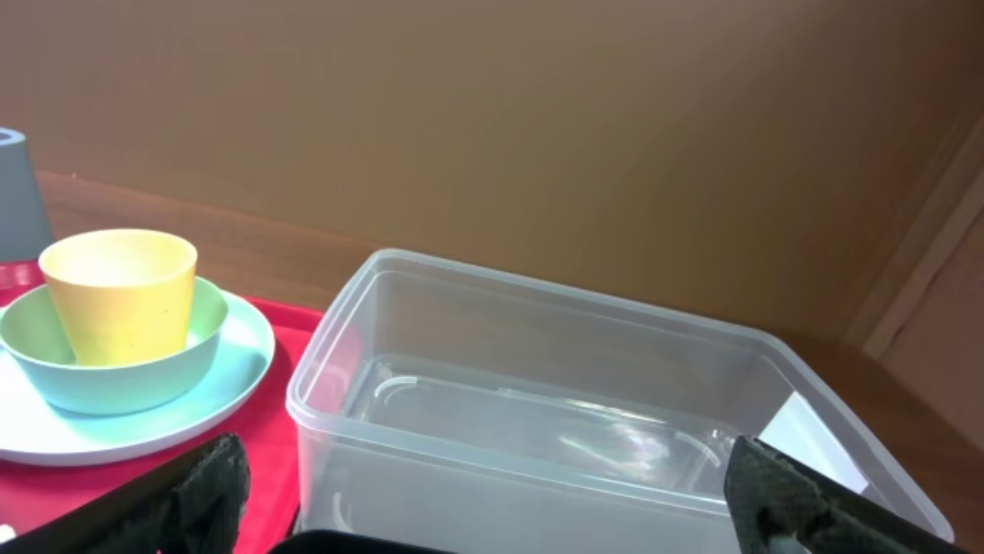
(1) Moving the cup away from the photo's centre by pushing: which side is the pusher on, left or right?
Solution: Right
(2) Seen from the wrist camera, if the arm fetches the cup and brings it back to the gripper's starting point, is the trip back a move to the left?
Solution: No
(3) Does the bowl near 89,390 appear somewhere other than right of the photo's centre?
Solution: Yes
